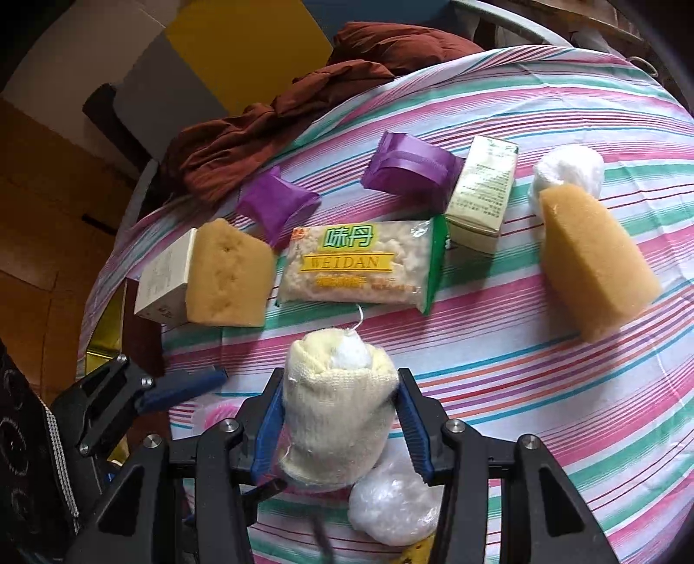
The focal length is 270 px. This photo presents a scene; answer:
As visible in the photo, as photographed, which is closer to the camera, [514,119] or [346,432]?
[346,432]

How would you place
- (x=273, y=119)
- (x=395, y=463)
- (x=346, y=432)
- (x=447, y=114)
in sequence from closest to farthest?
(x=346, y=432), (x=395, y=463), (x=447, y=114), (x=273, y=119)

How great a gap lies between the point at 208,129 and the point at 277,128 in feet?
0.278

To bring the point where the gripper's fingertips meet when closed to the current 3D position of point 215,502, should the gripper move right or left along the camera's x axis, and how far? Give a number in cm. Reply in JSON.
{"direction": "left", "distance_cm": 3.2}

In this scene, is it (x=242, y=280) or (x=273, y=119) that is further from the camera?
(x=273, y=119)

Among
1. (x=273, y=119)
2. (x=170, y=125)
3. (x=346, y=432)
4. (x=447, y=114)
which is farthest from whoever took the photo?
(x=170, y=125)

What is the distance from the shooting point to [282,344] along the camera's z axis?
0.181m

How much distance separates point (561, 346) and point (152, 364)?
0.344 m

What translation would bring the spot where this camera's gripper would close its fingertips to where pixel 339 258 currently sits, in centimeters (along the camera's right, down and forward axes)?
(-0.2, -6.3, 2.8)

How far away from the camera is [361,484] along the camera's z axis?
108 mm

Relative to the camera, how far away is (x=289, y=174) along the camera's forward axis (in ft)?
0.766

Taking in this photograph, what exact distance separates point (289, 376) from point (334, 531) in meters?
0.120

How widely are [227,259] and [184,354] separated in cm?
12.7

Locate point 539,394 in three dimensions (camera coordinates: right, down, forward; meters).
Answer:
(0.104, 0.048, 0.105)

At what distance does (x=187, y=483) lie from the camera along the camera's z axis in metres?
0.182

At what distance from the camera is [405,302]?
0.143 m

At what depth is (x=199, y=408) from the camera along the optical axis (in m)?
0.197

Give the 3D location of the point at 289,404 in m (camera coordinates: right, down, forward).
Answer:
(-0.020, 0.040, 0.098)

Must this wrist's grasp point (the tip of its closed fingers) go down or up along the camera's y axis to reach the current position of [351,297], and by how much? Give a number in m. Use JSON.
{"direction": "up", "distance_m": 0.040}

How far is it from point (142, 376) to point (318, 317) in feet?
0.397

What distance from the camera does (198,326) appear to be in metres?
0.225

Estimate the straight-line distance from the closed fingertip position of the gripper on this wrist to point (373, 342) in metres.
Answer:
0.034

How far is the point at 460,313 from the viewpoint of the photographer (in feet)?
0.454

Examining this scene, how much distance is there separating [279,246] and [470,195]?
0.486ft

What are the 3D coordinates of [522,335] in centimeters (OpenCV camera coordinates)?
(9.8, 1.7, 11.9)

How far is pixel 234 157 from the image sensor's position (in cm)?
24.1
